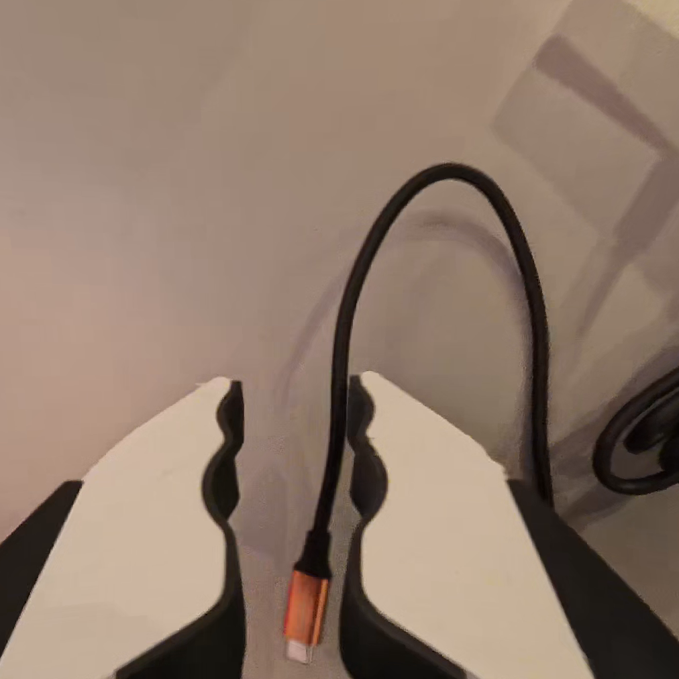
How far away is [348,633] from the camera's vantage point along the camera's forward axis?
0.222ft

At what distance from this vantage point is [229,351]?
178 mm

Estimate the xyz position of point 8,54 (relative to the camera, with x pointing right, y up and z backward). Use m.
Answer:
(-0.110, 0.091, -0.186)

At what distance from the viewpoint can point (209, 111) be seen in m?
0.185

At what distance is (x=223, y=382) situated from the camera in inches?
4.71

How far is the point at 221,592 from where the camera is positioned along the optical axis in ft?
0.219

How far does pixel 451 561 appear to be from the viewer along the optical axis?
0.246ft

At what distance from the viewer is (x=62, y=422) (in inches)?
6.92

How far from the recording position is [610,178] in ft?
0.601

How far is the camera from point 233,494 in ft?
0.336
